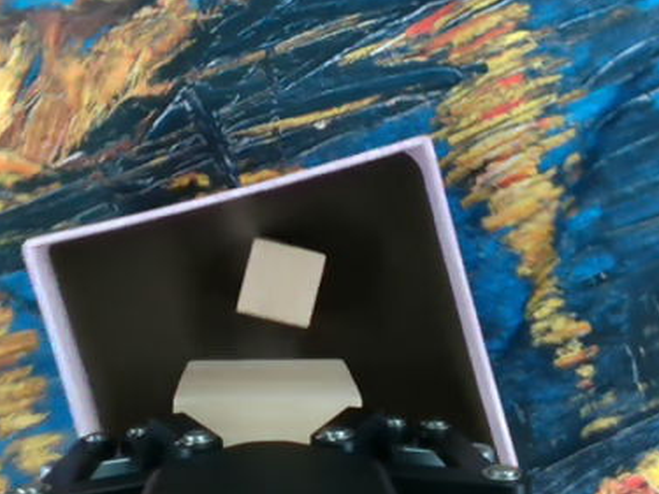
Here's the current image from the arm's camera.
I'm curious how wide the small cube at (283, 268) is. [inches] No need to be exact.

1 in

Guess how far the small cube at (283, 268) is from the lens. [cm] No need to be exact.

32 cm

